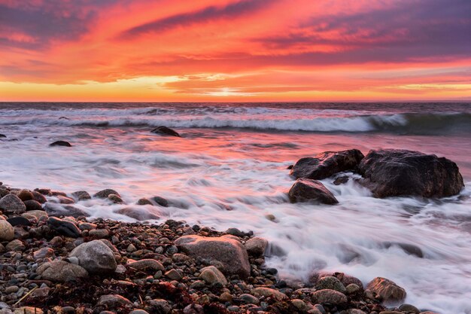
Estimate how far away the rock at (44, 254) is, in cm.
294.7
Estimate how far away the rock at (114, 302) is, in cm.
234.2
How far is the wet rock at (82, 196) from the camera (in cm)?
548.4
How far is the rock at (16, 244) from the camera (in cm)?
305.5
